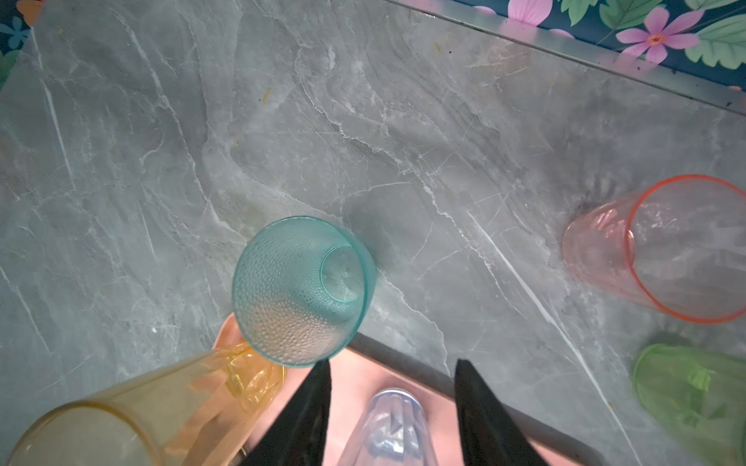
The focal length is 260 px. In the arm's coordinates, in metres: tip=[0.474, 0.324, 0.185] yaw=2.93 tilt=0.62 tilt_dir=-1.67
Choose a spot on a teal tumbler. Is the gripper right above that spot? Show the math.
Teal tumbler: at (332, 279)
Where the gripper would land: (400, 306)
Offset right in the picture ≈ -0.068 m
Offset up in the picture ≈ 0.025 m
Picture right, in the arm's axes = (cos(yaw), sin(yaw)) = (cos(2.93), sin(2.93)) = (-0.978, 0.210)
Picture up, in the arm's axes = (-sin(yaw), cos(yaw)) = (-0.210, -0.978)
Move = offset right × picture right + offset up × picture up = -0.068 × (-0.978, 0.210) + 0.025 × (-0.210, -0.978) = (0.061, -0.039) m
Target = tip + move = (0.474, 0.324) + (0.061, -0.039) = (0.535, 0.285) m
Length of the move = √(0.061² + (-0.039)²) = 0.072 m
Lined up (within 0.02 m)? 0.072 ≥ 0.02, so no
